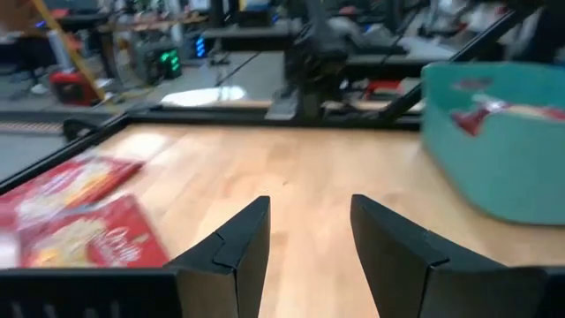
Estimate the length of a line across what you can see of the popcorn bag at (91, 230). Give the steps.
Actual span ≈ 13.3 cm
Endpoints: (20, 230), (152, 230)
Span in the image = 152 − 20 = 132 px
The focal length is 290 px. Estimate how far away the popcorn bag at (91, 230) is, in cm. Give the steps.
Distance from the camera = focal length × actual span ÷ span in the image = 290 × 13.3 ÷ 132 = 29.2 cm
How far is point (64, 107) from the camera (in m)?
3.295
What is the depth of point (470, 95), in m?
0.458
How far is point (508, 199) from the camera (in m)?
0.280
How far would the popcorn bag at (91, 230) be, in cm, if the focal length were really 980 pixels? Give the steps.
Distance from the camera = focal length × actual span ÷ span in the image = 980 × 13.3 ÷ 132 = 98.7 cm
